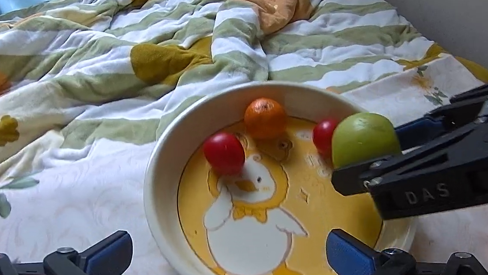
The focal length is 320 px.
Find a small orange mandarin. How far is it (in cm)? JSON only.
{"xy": [265, 118], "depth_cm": 25.2}
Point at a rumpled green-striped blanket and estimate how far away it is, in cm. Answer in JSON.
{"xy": [100, 59], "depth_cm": 60.5}
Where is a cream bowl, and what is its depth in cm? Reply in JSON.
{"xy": [160, 205], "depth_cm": 21.2}
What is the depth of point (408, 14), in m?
0.888
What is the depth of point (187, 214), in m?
0.228
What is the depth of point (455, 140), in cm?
11.1
